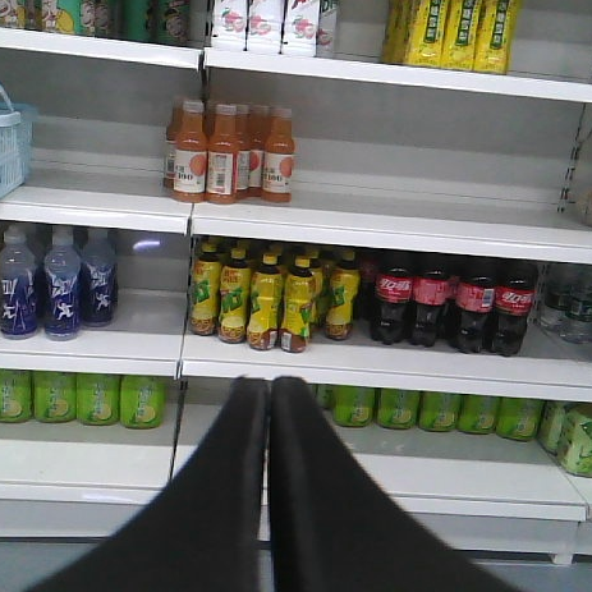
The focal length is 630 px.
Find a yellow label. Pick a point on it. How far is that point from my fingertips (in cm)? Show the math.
Where the fingertips would meet: pixel (270, 422), depth: about 12.0 cm
Yellow label: pixel (496, 28), depth: about 117.5 cm
Ahead = object depth - fingertip depth = 117.5 - 12.0 = 105.5 cm
Right of the fingertips: about 41.6 cm
Down from the fingertips: about -46.4 cm
Total distance = sqrt(ahead^2 + right^2 + down^2) = sqrt(105.5^2 + 41.6^2 + (-46.4)^2) = 122.5 cm
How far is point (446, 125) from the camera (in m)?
1.486
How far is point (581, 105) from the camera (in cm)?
147.1
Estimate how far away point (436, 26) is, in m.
1.170
